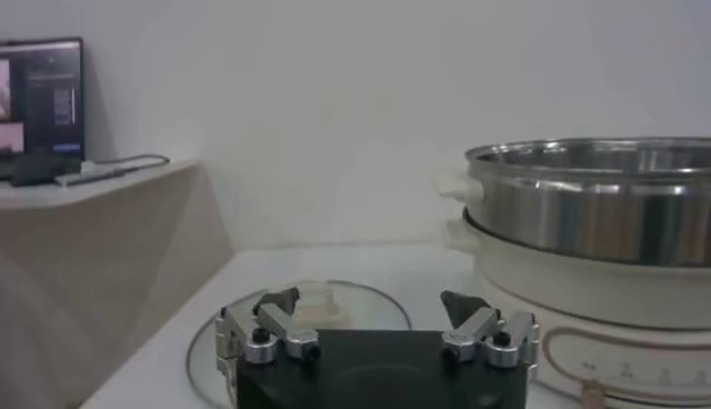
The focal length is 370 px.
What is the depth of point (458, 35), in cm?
67.6
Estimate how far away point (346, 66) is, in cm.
70.9
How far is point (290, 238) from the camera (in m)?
0.794
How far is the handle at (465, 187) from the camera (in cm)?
38.6
